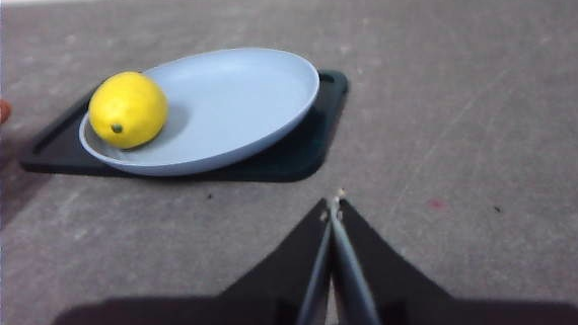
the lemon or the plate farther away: plate
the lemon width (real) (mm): 61
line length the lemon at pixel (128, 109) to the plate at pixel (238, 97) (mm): 104
